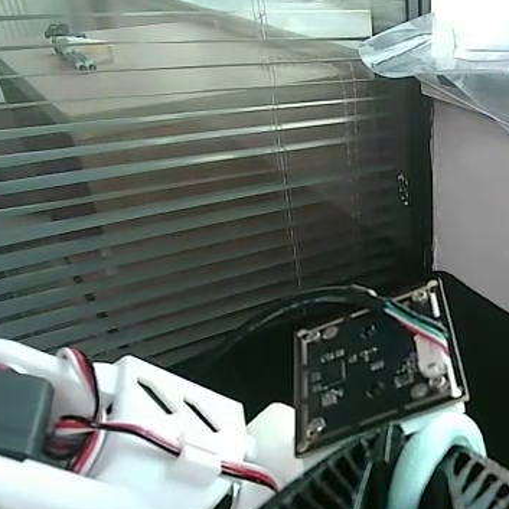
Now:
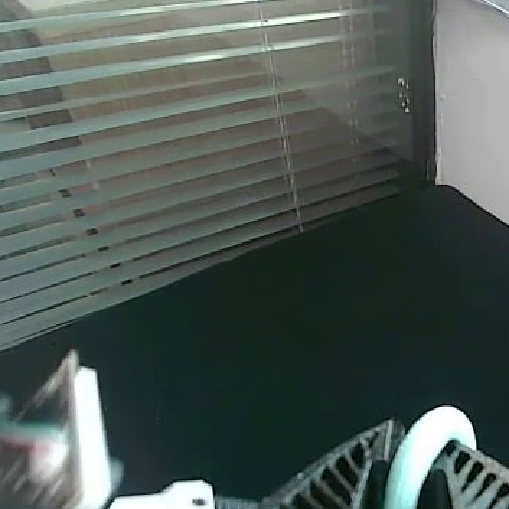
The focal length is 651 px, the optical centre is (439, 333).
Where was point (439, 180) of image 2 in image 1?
[435, 267]
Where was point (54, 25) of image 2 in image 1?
[86, 128]
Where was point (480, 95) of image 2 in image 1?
[472, 190]
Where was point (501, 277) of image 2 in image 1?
[493, 356]
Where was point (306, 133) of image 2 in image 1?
[311, 223]
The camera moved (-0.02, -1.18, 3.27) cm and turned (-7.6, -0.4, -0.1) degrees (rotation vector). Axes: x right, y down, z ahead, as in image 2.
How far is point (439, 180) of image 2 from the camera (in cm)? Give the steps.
Same point in image 1: (435, 267)
Lens distortion: small
Corrected for the turn = (435, 267) rotated by (7.6, 0.4, 0.1) degrees = (440, 178)
Disparity in y = 178 - 180 = -2 px, too small to triangulate
Estimated depth ~ 86.9 cm
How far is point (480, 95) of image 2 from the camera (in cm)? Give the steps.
Same point in image 1: (472, 190)
Lens distortion: small
Corrected for the turn = (472, 190) rotated by (7.6, 0.4, 0.1) degrees = (478, 96)
Disparity in x = 478 - 480 = -2 px, too small to triangulate
Estimated depth ~ 72.1 cm
